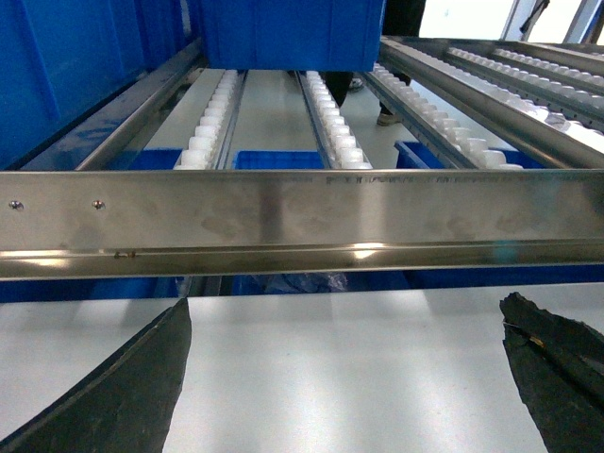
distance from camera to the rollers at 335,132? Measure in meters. ~0.440 m.
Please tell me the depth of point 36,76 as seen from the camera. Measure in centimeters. ~33.6 cm.
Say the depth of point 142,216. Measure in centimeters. ~27.4 cm.
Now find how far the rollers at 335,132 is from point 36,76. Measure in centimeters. ~29.3 cm.
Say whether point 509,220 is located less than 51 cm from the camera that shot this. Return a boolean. True
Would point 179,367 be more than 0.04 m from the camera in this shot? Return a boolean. True
